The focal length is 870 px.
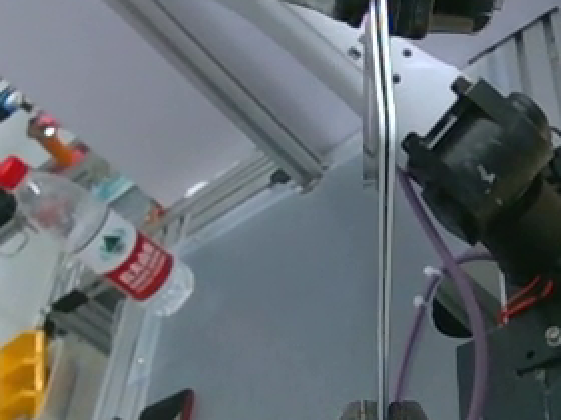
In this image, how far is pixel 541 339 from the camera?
564 millimetres

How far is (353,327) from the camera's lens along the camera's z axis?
28.93 inches

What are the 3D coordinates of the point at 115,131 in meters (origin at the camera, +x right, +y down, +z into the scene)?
(-0.196, -0.092, 1.114)

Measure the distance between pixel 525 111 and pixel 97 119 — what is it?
681 mm

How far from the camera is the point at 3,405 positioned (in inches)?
117.62

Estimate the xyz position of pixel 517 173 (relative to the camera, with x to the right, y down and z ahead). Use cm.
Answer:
(14.6, -2.3, 52.8)

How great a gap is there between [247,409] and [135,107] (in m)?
0.44

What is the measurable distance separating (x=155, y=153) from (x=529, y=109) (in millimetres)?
669

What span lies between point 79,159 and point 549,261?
1.21m

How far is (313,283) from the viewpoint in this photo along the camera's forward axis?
2.702 feet

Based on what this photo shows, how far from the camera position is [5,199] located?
168.8 cm

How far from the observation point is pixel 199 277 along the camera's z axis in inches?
39.44

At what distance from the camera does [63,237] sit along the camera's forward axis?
917 millimetres

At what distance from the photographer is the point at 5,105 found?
5.250 ft

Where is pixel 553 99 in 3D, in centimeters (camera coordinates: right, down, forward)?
(23.4, -9.5, 73.6)

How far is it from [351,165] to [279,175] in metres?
0.11

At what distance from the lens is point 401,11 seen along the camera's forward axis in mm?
141
